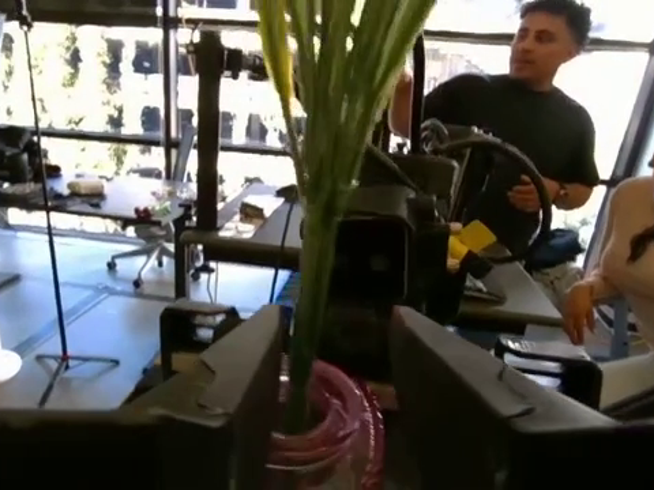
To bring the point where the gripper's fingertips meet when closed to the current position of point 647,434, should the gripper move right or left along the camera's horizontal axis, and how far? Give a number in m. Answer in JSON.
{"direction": "right", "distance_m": 0.027}

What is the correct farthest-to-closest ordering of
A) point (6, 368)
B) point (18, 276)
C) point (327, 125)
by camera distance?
point (18, 276)
point (6, 368)
point (327, 125)

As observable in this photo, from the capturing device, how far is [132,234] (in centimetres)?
325.3

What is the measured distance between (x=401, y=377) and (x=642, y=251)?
135.3 cm

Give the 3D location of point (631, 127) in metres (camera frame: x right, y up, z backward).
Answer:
(1.865, 0.724, -2.872)

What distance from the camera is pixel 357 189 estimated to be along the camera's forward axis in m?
0.197

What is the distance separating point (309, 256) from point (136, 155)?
3.465 meters

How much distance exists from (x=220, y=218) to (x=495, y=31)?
8.341 ft

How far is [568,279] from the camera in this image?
9.075ft

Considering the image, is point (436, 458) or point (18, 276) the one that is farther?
point (18, 276)

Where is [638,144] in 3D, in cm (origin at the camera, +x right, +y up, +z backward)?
(189.5, 61.2, -285.7)

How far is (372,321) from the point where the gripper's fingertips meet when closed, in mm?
80

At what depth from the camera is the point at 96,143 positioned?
3178mm

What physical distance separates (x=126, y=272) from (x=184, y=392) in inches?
123.93

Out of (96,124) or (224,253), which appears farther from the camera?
(96,124)

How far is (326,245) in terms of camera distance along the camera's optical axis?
0.103 m

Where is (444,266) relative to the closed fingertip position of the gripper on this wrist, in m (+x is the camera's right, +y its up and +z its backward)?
(0.049, 0.011, -0.081)

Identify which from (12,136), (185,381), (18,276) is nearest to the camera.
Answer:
(185,381)

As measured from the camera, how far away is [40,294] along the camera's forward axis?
251.5cm

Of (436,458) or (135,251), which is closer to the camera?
(436,458)

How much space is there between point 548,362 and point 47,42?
3802 mm

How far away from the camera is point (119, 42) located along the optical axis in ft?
9.739

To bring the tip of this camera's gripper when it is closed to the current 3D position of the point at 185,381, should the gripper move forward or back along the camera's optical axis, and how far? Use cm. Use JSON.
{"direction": "back", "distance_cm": 4.6}

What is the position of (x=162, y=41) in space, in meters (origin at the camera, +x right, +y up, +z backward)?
(-1.131, 1.402, -2.949)

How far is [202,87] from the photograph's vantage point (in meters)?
0.859

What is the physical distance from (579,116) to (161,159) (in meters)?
2.725

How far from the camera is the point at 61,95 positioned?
309.2cm
